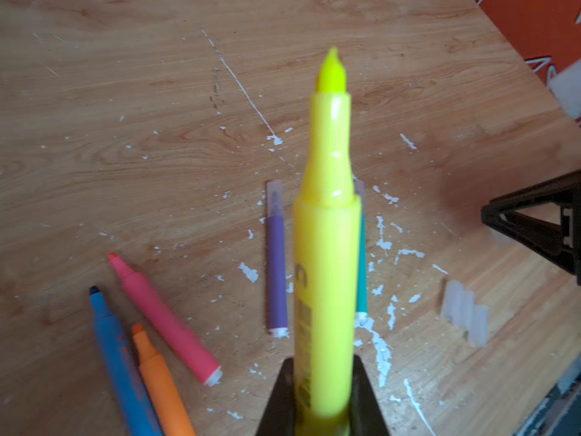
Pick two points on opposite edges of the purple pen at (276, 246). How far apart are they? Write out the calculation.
Actual span: about 13.6 cm
Edge pixels: (275, 180), (278, 337)
Span in pixels = sqrt((278 - 275)^2 + (337 - 180)^2) = 157 px
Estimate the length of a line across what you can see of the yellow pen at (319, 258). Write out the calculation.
Actual span: about 1.5 cm
Edge pixels: (294, 258), (357, 258)
Span in pixels = 357 - 294 = 63 px
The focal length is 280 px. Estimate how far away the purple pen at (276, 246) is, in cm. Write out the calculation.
Distance from the camera = focal length * actual span / span in pixels = 280 * 13.6 / 157 = 24.3 cm
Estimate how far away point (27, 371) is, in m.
0.182
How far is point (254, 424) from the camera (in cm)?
20.3
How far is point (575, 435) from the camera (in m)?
0.272
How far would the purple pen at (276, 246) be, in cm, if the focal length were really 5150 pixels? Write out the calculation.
Distance from the camera = focal length * actual span / span in pixels = 5150 * 13.6 / 157 = 446.1 cm
